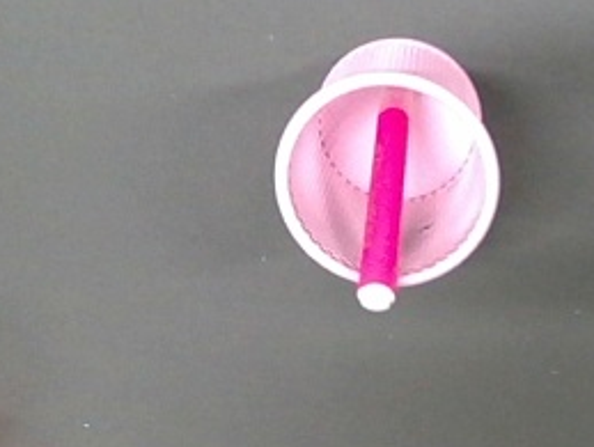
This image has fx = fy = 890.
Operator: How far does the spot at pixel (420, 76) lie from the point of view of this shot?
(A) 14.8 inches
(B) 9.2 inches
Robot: A
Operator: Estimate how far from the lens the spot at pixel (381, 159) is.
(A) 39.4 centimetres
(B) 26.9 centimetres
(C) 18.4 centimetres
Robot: A
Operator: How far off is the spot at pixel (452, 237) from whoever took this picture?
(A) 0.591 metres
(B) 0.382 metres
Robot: B
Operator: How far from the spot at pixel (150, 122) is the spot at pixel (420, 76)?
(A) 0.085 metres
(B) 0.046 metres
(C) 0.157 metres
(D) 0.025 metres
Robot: C
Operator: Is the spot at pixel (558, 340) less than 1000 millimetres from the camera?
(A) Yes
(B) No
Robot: A
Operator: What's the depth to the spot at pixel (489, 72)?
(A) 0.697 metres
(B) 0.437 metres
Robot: B
